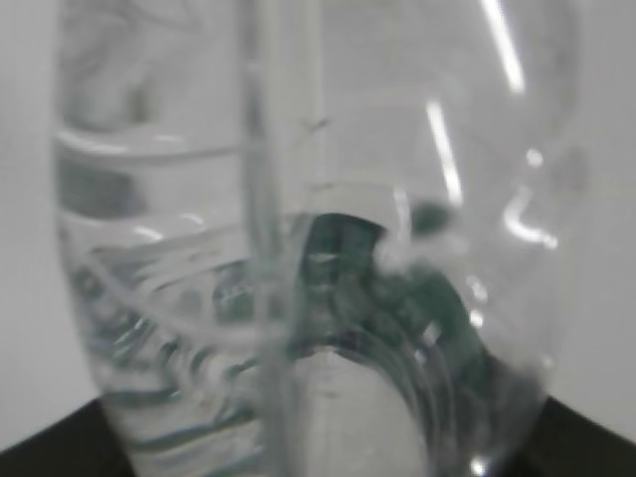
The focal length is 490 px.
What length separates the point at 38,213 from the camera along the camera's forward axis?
0.309m

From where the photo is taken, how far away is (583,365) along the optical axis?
0.280 m

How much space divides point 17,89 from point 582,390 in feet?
1.215

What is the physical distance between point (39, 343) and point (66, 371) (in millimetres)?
41

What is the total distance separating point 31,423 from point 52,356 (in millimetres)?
42

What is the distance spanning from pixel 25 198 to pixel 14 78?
0.070m

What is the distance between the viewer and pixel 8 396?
28.0 cm

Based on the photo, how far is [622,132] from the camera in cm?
28.1

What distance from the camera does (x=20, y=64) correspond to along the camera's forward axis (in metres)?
0.293

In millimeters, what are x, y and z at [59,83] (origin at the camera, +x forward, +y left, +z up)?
(327, 174, 91)

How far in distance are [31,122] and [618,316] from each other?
1.185ft

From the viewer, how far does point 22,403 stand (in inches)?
11.47

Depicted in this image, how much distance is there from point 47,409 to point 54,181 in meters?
0.148

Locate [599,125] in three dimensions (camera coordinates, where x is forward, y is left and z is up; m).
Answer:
(0.292, -0.166, 0.056)

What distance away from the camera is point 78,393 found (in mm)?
354

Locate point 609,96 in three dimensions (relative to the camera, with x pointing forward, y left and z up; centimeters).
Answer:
(28.6, -16.8, 7.2)

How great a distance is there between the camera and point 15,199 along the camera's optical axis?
28.7cm

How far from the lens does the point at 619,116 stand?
282mm
